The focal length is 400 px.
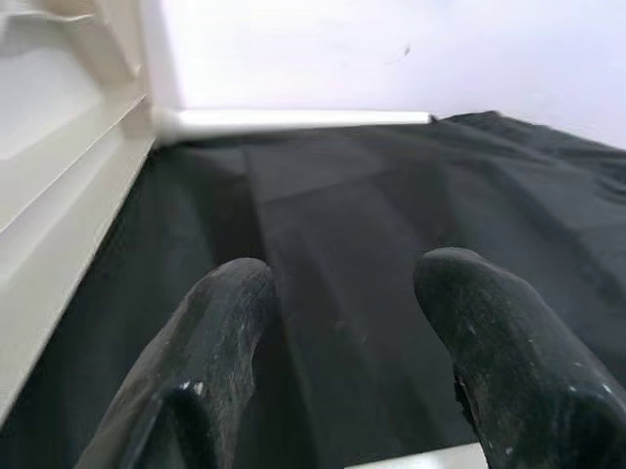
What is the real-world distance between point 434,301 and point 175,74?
48.6 centimetres

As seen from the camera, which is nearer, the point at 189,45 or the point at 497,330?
the point at 497,330

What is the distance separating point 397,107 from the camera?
576 millimetres

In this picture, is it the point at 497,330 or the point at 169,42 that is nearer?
the point at 497,330

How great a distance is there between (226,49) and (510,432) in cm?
51.7

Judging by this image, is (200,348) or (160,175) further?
(160,175)

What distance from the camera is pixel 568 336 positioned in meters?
0.062

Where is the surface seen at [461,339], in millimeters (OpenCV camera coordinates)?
(30, 22, 79)

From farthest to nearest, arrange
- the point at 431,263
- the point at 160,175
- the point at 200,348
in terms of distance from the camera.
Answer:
the point at 160,175 → the point at 431,263 → the point at 200,348

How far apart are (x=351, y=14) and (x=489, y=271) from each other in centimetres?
52.4

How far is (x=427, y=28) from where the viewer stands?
543 mm

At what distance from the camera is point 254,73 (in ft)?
1.668

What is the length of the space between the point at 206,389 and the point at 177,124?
48.0cm

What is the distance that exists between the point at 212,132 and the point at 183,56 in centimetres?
9.5

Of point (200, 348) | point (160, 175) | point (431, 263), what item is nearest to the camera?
point (200, 348)

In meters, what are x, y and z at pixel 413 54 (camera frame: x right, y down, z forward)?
(0.140, -0.247, 0.552)

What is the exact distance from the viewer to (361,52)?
0.535 metres

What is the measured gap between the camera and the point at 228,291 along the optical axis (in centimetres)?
7.7

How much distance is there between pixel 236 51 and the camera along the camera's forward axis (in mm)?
493

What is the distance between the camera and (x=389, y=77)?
55.7 cm

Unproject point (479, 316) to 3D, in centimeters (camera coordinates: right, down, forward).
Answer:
(3.0, 1.6, 7.2)

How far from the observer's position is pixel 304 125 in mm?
533

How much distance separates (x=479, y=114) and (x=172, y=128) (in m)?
0.447
